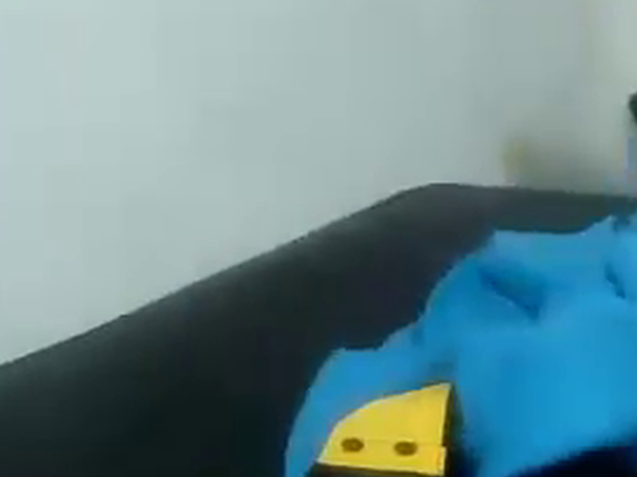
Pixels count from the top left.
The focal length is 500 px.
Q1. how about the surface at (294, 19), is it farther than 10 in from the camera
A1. yes

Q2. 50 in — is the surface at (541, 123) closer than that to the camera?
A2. yes

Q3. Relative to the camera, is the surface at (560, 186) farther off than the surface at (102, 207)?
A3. yes

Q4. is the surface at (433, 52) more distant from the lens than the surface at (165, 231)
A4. yes

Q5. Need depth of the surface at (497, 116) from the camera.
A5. 35.0 in

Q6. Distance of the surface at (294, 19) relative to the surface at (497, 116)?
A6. 17.3 in

